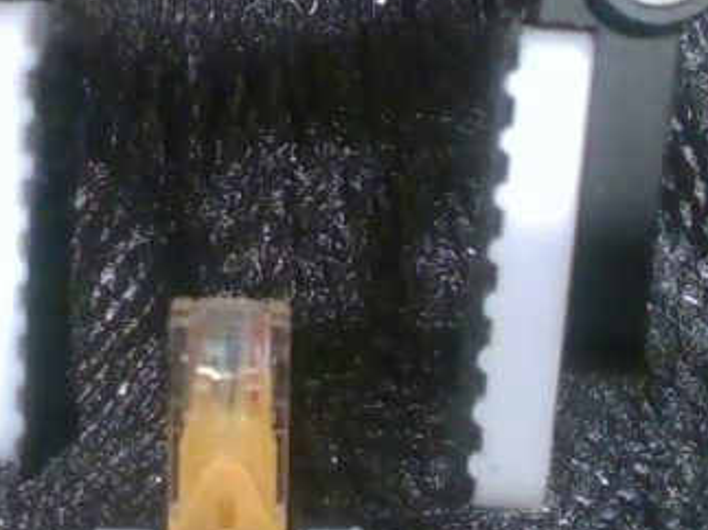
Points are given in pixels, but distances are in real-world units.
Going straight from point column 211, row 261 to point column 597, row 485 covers 14.4 centimeters.
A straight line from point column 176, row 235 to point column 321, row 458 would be 9.0 centimeters long.
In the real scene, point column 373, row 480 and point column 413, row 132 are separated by 11.8 centimeters, point to point.
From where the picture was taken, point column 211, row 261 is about 44.8 centimeters away.
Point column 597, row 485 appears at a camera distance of 42.9 centimeters.
